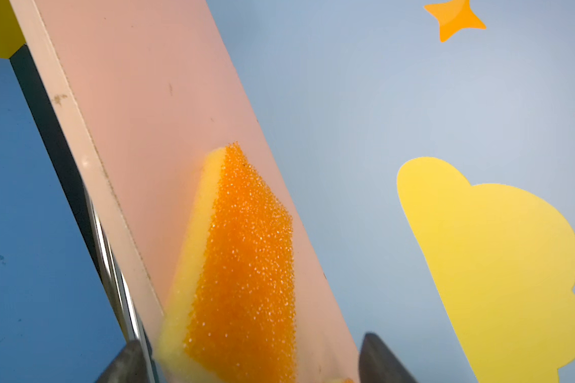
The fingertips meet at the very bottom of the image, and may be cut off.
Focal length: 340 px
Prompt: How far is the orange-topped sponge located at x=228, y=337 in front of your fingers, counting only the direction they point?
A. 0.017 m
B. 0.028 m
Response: B

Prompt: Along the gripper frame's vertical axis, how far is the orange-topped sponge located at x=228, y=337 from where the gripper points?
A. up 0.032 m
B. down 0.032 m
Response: B

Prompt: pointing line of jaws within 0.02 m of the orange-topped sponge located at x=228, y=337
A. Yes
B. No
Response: B

